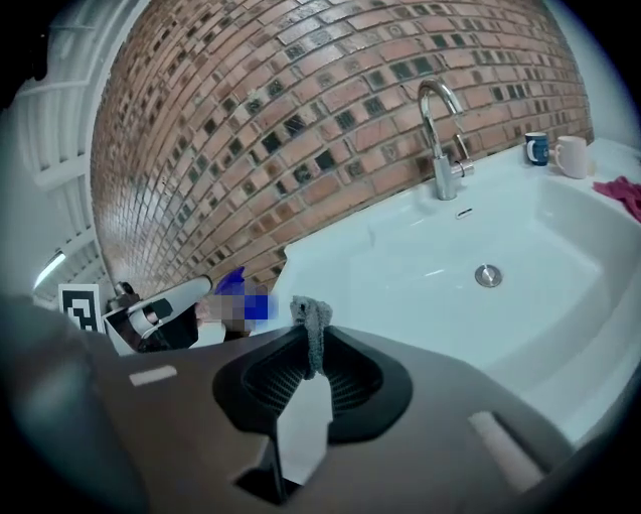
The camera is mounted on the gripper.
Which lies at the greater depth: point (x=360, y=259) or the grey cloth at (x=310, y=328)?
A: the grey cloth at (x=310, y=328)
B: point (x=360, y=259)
B
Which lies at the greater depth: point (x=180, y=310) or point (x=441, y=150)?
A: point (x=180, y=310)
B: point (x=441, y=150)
B
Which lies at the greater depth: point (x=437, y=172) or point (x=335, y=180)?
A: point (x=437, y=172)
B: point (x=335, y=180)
B
